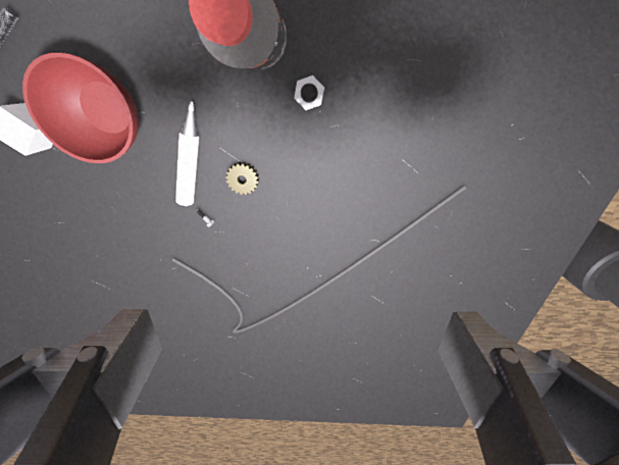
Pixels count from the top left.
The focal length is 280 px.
How far is the block at (18,130) from me, looking through this camera?
(A) 51.4 centimeters (B) 25.6 centimeters (C) 102.9 centimeters
B
Quick one: the nut at (316,99) nearer the lens than the bottle at (239,23)?
(A) Yes (B) No
B
Say how far the nut at (316,99) is from the bowl at (80,107).
(A) 39.6 centimeters (B) 66.7 centimeters (C) 13.9 centimeters (D) 23.5 centimeters
D
Which is nearer to us in this shot, the bolt at (205,217) or the marker at (187,159)?
(A) the bolt (B) the marker
B
How far does the bottle at (239,23) sit from the block at (18,130)?
(A) 26.2 centimeters (B) 14.2 centimeters
A
What distance separates the spot at pixel (447,205) from the camera?
(A) 33.0 centimeters (B) 10.7 centimeters (C) 6.1 centimeters (D) 18.8 centimeters
A
The gear at (247,173) — depth?
(A) 134.1 centimeters (B) 29.9 centimeters (C) 284.0 centimeters (D) 63.4 centimeters
B
Estimate the camera's range to the bowl at (80,107).
(A) 38.8 centimeters (B) 13.2 centimeters (C) 27.1 centimeters (D) 18.9 centimeters
C
